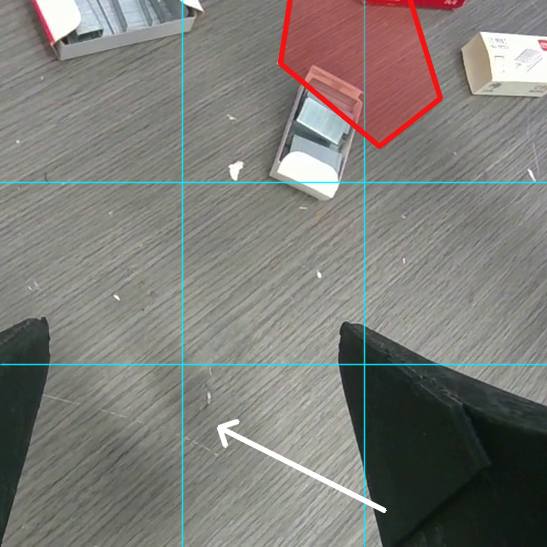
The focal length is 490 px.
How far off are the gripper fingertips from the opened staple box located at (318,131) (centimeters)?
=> approx. 13.1 cm
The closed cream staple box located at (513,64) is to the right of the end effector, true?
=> yes
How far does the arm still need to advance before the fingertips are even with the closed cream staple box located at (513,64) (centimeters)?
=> approx. 18.8 cm
